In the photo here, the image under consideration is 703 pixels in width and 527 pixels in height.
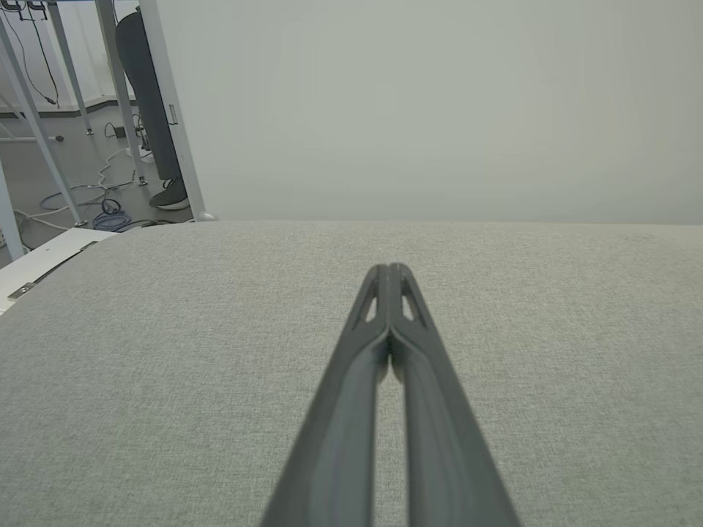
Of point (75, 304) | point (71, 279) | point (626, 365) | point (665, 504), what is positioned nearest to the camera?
point (665, 504)

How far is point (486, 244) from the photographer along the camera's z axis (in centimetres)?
41.6

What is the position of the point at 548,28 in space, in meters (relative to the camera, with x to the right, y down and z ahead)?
(0.303, -0.364, 0.514)

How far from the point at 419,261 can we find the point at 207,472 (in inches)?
10.15

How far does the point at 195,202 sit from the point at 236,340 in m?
0.544

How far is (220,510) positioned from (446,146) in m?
0.610

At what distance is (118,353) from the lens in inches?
11.48

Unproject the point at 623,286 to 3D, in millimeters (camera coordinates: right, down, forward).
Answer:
(270, 23, 336)

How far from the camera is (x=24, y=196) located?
149.3 cm

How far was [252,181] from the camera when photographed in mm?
712

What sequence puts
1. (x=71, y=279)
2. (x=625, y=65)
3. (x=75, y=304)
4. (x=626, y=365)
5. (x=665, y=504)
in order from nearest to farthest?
(x=665, y=504) < (x=626, y=365) < (x=75, y=304) < (x=71, y=279) < (x=625, y=65)

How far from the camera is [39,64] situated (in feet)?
6.962

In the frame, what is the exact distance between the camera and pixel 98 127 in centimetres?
228.7

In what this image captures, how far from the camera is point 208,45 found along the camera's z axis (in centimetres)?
57.6

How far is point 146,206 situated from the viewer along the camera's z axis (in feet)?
4.500

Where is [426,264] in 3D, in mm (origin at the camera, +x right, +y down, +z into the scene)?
(79, 1, 373)

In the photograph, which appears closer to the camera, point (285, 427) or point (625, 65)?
point (285, 427)

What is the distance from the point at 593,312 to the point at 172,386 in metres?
0.349

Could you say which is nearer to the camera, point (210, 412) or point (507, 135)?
point (210, 412)

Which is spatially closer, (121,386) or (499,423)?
(499,423)

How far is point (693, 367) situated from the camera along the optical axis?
10.05 inches

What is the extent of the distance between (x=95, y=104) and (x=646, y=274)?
3339mm

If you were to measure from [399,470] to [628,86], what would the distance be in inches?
27.20
